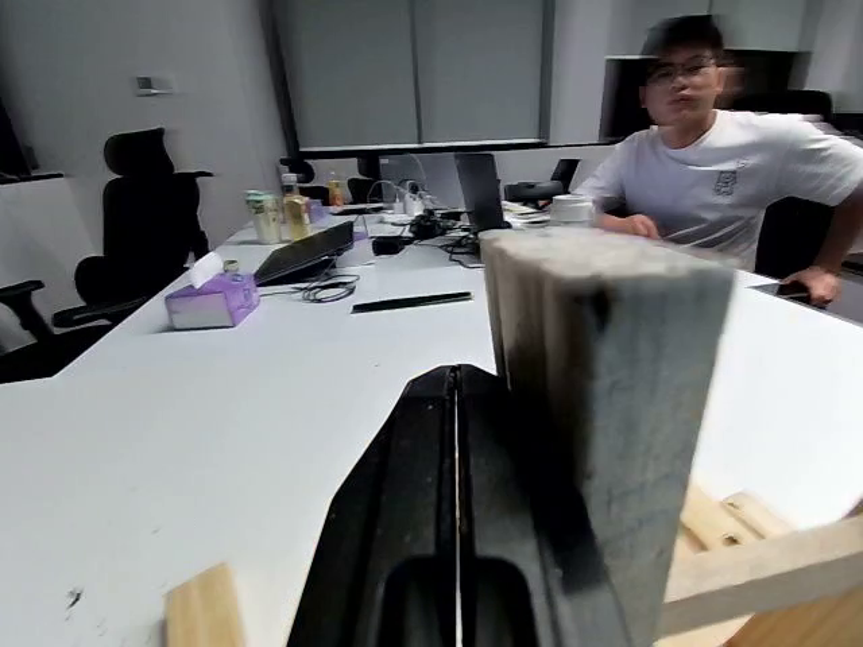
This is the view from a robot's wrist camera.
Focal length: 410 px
**Teleop here, how wide is the tissue box so I can set the jaws?
A. 6.8 cm
B. 3.1 cm
C. 14.8 cm
D. 32.2 cm**
A

**Camera distance of the tissue box?
A. 128.8 cm
B. 62.0 cm
C. 89.3 cm
D. 43.0 cm**
B

